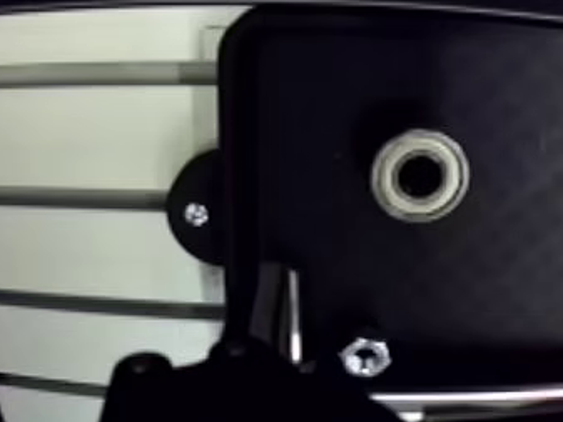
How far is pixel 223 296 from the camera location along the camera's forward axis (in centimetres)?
25.9

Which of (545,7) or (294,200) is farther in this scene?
(294,200)

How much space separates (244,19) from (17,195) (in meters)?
0.128

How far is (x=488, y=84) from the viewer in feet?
0.695

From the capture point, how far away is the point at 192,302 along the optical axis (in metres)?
0.268

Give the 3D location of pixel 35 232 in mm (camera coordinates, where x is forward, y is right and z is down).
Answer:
(255, -103, 9)

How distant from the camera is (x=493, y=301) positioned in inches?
9.64

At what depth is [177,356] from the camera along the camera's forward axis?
0.907 ft

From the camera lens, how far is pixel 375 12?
19.8cm

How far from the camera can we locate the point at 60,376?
287mm

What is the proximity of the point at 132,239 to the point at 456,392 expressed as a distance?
0.145 m

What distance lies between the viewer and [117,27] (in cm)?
21.8

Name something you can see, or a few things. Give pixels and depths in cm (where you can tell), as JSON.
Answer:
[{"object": "nut", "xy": [368, 354], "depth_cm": 25.3}, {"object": "bolt", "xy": [291, 309]}, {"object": "black tray", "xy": [550, 100], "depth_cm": 21.2}, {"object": "bearing", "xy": [420, 175], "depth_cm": 22.2}]

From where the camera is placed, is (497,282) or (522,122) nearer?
(522,122)

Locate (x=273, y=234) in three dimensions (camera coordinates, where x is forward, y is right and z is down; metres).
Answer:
(0.239, -0.003, 0.009)

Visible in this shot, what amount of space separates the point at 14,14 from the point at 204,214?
10.6 cm

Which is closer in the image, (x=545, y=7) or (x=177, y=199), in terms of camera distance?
(x=545, y=7)

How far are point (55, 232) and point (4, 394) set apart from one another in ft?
0.352
